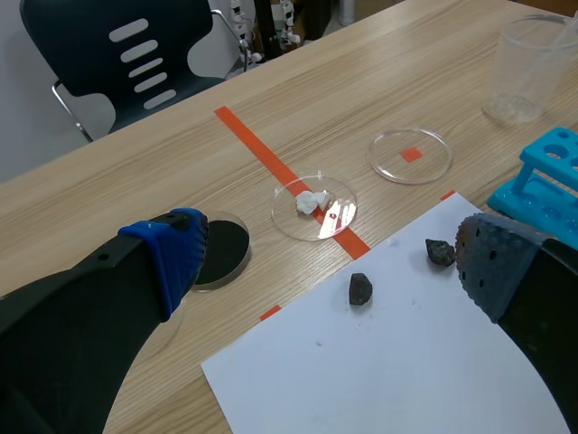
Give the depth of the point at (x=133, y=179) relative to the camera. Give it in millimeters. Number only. 446
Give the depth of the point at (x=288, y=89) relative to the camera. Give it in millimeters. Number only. 527
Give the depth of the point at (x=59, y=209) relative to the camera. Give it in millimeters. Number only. 430
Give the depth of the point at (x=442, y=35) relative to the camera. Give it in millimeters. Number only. 566
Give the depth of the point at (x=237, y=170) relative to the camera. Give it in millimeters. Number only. 432
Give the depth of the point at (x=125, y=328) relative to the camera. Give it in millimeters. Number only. 84
